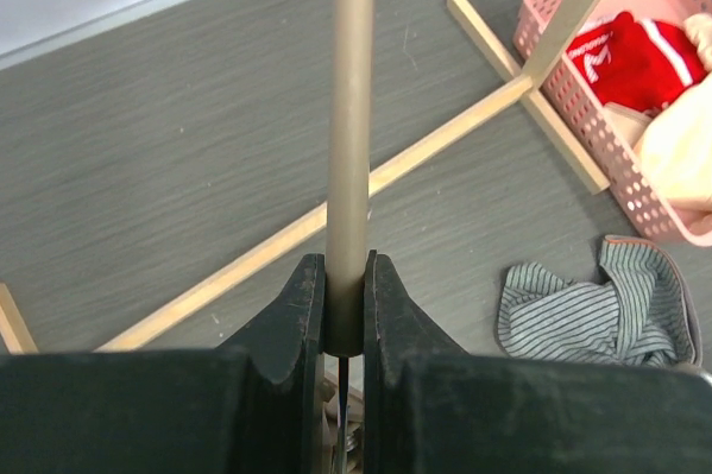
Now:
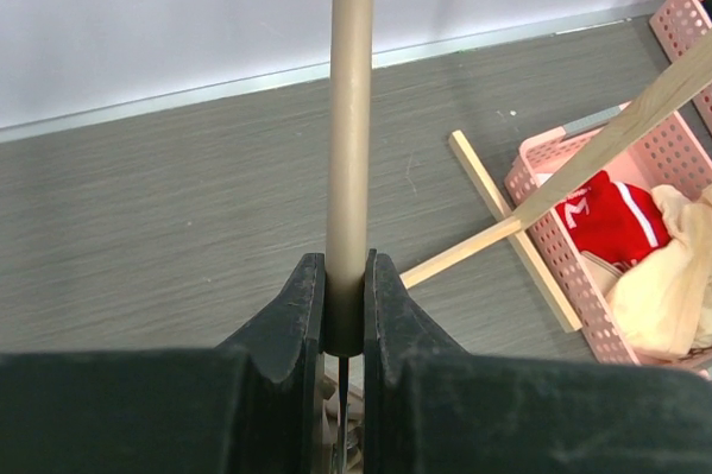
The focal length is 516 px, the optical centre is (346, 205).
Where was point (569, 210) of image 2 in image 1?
[590, 62]
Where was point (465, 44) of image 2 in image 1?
out of view
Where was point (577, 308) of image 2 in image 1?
[602, 165]
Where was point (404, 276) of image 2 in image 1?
[407, 152]
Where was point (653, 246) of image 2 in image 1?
[686, 84]
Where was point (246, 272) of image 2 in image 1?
[246, 172]
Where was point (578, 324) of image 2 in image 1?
[605, 183]
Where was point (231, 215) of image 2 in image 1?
[223, 116]
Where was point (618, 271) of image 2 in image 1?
[647, 118]
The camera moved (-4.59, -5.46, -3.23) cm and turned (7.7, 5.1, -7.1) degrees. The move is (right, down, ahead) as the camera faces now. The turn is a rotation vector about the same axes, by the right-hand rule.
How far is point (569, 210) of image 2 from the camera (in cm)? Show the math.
Same point in image 1: (590, 62)
Lens distortion: small
Without the rotation = (590, 62) rotated by (-7.7, -5.1, 7.1) degrees = (542, 164)
Disparity in y = 164 − 210 = -46 px
Pixels from centre = 164 − 205 = -41 px
Depth = (focal length × move down − pixels from centre × move ahead) ÷ disparity = (516 × (-5.46) − (-41) × (-3.23)) ÷ (-46) = (-2817.36 − 132.43) ÷ (-46) = -2949.79 ÷ (-46) = 64.1 cm
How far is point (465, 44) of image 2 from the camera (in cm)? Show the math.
Same point in image 1: out of view, so can't triangulate
Estimated depth ≈ 72.4 cm
